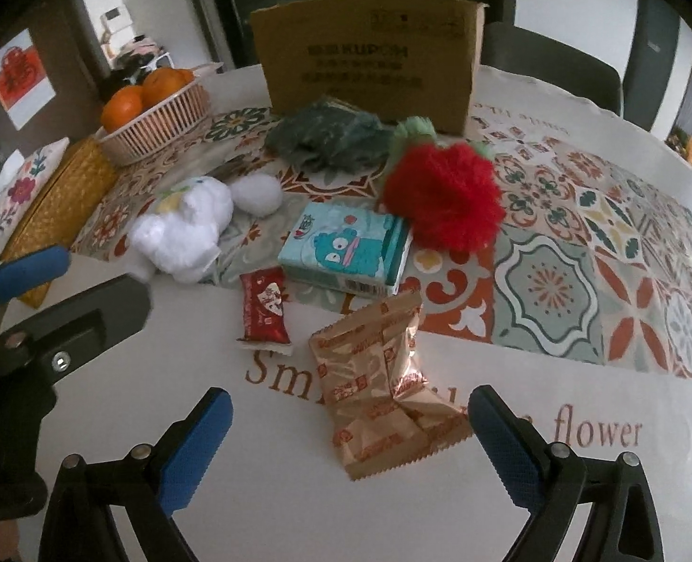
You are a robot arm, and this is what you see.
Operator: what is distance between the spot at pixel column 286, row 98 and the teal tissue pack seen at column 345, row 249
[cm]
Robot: 25.6 centimetres
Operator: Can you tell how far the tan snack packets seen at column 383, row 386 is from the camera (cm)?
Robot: 12.1 centimetres
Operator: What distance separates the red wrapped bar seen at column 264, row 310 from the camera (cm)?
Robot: 16.6 centimetres
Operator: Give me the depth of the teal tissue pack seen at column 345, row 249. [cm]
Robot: 16.8 centimetres
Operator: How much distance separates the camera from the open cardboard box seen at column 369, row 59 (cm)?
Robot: 22.7 centimetres
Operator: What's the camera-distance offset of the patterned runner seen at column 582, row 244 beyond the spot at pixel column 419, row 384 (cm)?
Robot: 6.4 centimetres
